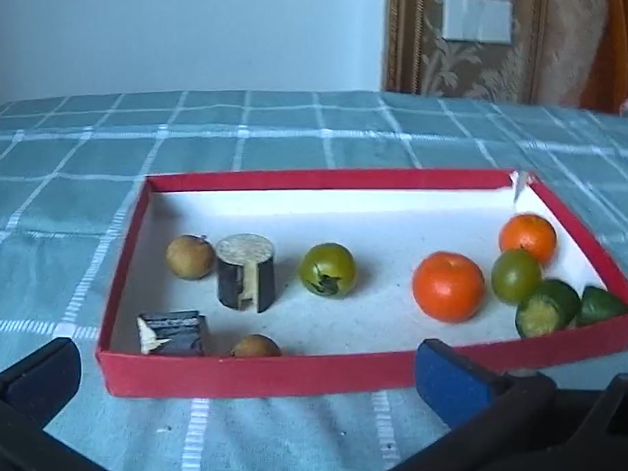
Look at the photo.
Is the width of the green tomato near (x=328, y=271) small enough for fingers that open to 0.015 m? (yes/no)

no

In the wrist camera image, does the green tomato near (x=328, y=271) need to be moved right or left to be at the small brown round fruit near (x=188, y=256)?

left

